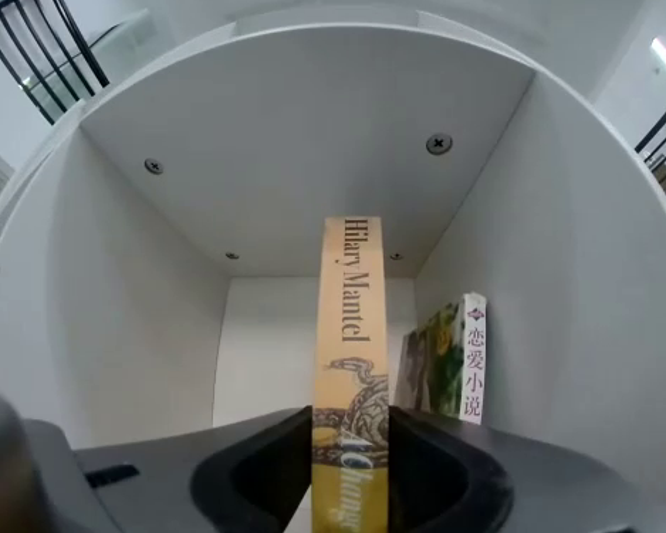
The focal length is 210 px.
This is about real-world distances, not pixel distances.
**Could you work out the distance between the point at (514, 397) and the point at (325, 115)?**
17.2 cm

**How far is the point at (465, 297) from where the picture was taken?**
10.8 cm

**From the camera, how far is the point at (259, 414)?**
21.1 cm

